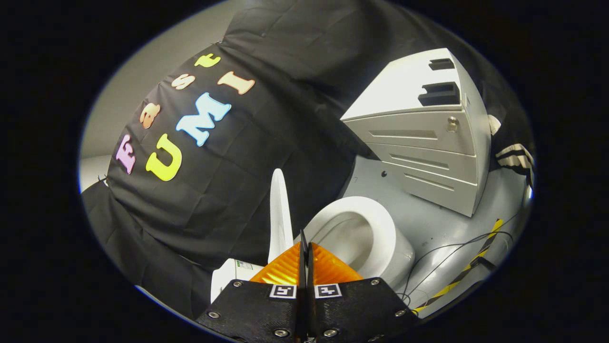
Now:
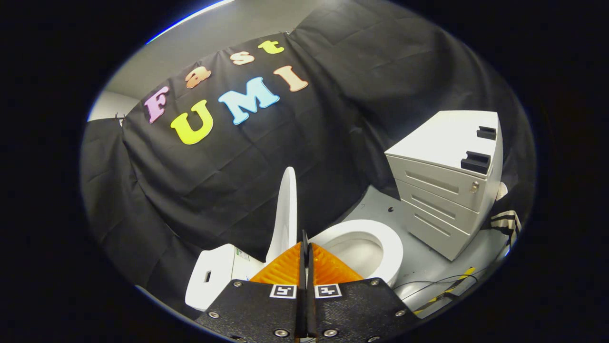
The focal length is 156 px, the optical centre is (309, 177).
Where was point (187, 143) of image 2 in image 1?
[167, 179]
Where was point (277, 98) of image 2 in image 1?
[228, 106]
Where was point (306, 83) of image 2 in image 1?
[253, 81]
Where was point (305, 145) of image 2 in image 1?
[273, 140]
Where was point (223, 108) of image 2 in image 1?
[184, 135]
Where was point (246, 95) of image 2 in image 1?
[199, 114]
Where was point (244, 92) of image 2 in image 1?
[197, 112]
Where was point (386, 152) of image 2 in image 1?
[342, 119]
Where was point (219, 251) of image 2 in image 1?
[224, 266]
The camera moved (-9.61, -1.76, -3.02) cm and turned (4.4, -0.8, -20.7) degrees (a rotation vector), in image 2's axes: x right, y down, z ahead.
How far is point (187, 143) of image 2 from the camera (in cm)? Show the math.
In image 1: (167, 179)
Lens distortion: too large to triangulate
Depth by eye ≈ 78.5 cm
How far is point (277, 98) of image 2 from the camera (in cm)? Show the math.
In image 1: (228, 106)
Lens distortion: too large to triangulate
Depth by eye ≈ 92.5 cm
